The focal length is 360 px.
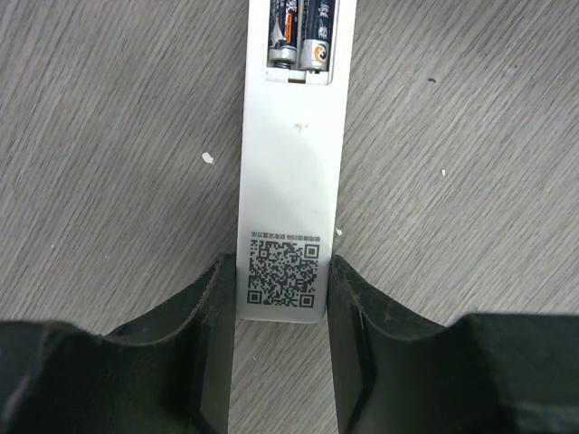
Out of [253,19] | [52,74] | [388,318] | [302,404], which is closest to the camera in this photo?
[388,318]

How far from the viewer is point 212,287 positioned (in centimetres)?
10.2

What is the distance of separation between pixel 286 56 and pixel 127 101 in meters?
0.067

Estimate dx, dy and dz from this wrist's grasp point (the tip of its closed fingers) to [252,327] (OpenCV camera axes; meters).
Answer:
(-0.013, 0.030, 0.010)

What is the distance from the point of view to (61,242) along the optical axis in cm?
15.0

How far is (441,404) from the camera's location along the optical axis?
45 millimetres

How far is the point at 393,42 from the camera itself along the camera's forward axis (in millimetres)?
136

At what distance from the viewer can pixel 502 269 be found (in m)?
0.154

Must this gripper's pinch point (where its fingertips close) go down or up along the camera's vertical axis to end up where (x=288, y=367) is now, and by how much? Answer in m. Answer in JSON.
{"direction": "down", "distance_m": 0.050}

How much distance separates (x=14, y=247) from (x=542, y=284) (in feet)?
0.758

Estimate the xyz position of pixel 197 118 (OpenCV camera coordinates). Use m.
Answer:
(-0.037, -0.040, 0.141)

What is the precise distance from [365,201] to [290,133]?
46 mm

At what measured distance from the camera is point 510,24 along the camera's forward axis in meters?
0.135

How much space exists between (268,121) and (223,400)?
0.089m

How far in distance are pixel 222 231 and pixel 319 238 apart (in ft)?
0.148

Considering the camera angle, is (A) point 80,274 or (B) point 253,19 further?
(A) point 80,274

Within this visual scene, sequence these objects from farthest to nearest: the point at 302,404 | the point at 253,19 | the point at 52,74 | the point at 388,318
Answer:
the point at 302,404
the point at 52,74
the point at 253,19
the point at 388,318

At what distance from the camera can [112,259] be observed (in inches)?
5.99

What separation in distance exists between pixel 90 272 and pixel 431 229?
14.8 cm

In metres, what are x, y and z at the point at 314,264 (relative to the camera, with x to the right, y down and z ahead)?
(0.009, 0.017, 0.130)

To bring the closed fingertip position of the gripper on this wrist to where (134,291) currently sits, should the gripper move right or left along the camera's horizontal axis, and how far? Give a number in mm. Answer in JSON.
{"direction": "left", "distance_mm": 65}

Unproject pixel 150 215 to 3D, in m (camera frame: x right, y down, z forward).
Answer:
(-0.059, -0.001, 0.149)

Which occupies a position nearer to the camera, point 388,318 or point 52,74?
point 388,318

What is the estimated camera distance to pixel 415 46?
0.136m

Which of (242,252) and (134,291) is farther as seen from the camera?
(134,291)

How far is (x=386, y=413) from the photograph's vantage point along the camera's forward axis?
0.212 ft

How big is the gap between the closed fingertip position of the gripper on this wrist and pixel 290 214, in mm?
30
